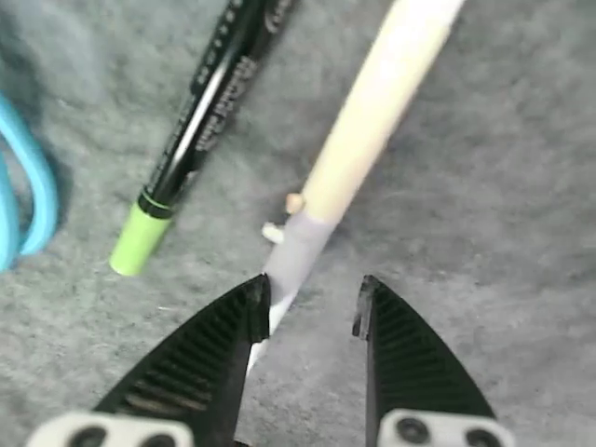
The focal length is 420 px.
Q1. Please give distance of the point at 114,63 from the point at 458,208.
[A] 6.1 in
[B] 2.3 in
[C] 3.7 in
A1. [C] 3.7 in

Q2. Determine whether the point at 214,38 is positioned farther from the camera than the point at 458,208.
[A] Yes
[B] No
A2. [B] No

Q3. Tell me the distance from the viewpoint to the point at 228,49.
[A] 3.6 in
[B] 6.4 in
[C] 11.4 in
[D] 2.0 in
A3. [A] 3.6 in

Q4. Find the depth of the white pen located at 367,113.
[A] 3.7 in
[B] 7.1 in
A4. [A] 3.7 in

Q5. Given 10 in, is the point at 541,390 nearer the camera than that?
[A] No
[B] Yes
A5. [B] Yes

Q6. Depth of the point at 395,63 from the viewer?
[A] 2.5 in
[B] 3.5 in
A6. [B] 3.5 in

